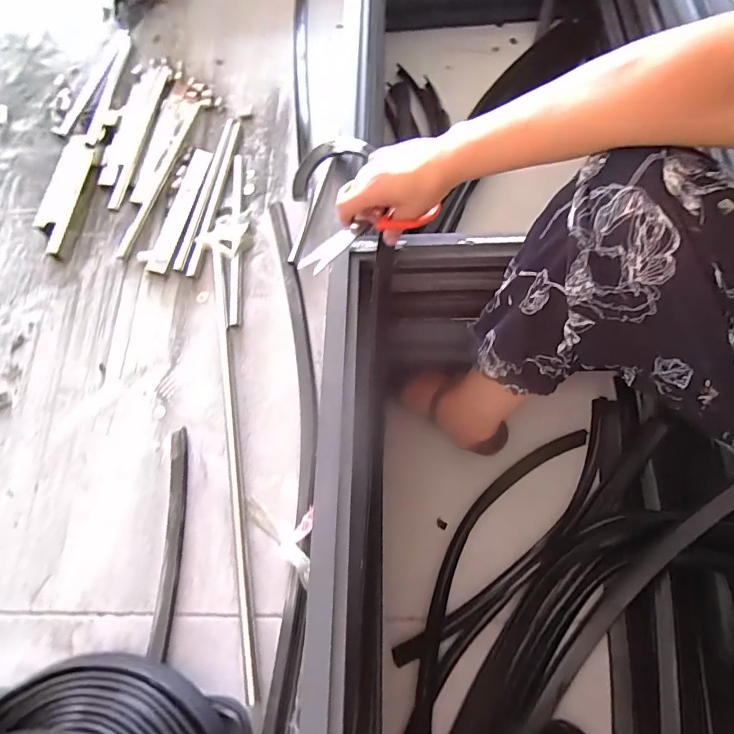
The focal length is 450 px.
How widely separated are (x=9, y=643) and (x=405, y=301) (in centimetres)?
81.8

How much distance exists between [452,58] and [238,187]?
2.153ft

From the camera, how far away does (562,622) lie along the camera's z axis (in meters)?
0.657

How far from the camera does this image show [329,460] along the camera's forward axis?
0.514m

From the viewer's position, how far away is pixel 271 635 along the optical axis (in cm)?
67.1

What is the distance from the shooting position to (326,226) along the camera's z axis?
905 mm

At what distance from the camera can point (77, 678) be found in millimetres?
642

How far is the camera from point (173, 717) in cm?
60.5

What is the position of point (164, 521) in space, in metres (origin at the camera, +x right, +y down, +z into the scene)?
(-0.337, 0.256, 0.742)

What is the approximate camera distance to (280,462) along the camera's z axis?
0.756 m

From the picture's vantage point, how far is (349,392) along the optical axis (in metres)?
0.537

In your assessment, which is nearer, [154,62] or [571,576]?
[571,576]

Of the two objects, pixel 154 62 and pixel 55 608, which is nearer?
pixel 55 608

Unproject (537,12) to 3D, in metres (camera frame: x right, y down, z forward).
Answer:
(0.441, -0.922, 1.159)

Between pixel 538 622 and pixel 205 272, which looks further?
pixel 205 272

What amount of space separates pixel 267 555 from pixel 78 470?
385 millimetres

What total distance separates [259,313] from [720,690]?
0.944 m

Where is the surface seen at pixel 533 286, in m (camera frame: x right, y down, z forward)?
(0.153, -0.074, 0.411)

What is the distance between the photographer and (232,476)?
76.8 centimetres

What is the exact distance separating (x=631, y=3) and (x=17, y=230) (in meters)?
1.474

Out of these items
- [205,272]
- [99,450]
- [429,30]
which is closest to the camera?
[99,450]

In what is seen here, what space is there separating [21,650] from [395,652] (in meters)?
0.584

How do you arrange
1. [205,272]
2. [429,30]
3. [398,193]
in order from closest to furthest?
[398,193], [205,272], [429,30]
